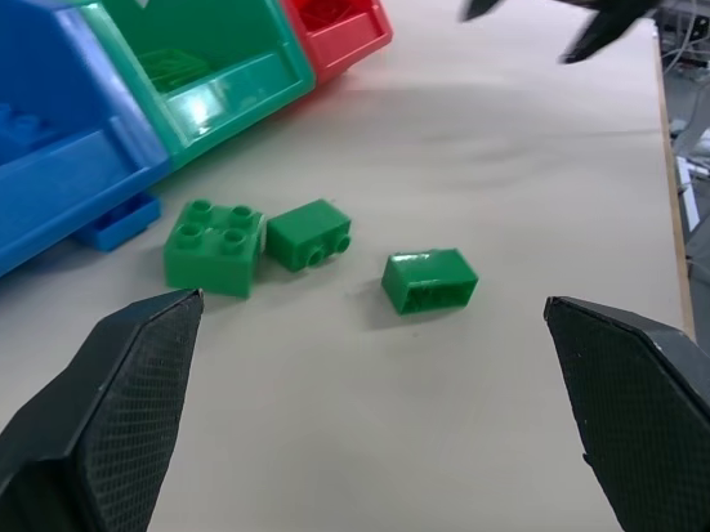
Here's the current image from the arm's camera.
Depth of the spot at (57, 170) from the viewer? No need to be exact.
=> About 16 centimeters
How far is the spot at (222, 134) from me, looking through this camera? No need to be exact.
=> About 22 centimeters
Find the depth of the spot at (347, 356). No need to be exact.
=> About 17 centimeters
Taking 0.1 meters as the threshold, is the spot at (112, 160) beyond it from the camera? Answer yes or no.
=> Yes
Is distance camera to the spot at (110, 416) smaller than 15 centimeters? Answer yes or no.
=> Yes
